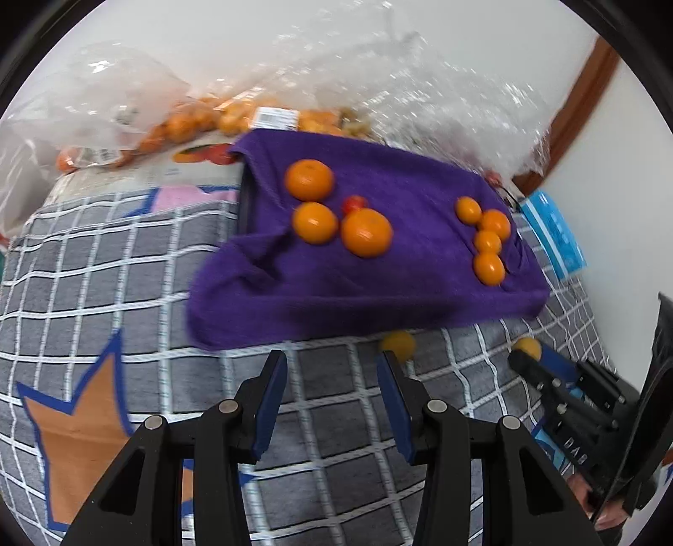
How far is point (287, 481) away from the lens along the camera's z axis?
114mm

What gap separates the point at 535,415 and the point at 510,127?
1.168 ft

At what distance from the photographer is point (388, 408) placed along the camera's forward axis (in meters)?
0.092

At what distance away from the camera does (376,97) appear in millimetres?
271

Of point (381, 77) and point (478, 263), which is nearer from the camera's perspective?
point (478, 263)

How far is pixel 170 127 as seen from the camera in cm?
21.8

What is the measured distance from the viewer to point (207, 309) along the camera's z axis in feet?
0.408

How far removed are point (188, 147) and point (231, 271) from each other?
228 mm

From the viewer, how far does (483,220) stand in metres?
0.261

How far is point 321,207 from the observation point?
190 millimetres

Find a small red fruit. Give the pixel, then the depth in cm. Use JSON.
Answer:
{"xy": [354, 205], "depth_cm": 21.1}

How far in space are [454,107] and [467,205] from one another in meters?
0.139

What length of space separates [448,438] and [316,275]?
0.145m

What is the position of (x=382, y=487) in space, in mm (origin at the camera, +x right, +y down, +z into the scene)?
(32, 121, 124)

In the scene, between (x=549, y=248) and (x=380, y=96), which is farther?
(x=549, y=248)

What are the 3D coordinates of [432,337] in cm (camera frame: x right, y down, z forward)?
(7.9, 3.6, 19.2)

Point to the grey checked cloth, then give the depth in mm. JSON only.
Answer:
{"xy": [126, 261], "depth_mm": 153}

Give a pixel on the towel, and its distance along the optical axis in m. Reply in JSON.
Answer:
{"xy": [379, 286], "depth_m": 0.199}

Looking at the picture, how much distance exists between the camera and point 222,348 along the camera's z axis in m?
0.142

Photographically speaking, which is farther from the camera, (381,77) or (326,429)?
(381,77)
